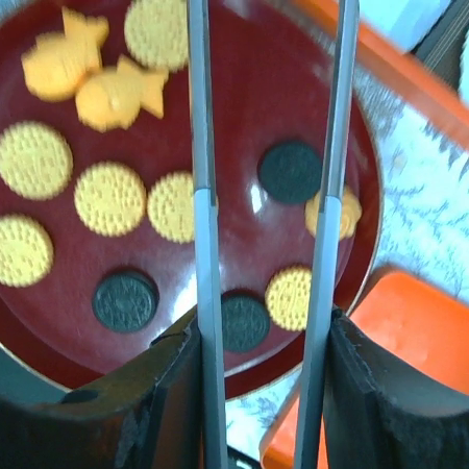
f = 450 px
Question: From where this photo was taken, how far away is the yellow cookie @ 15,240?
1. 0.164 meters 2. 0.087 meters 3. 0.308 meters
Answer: 3

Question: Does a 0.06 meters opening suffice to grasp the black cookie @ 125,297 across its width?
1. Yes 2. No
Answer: 1

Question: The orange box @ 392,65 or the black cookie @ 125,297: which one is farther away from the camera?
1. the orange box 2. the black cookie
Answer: 2

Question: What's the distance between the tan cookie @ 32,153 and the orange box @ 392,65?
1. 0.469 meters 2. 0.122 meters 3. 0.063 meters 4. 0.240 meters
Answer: 4

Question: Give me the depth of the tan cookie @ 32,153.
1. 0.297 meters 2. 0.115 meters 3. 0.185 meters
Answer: 1

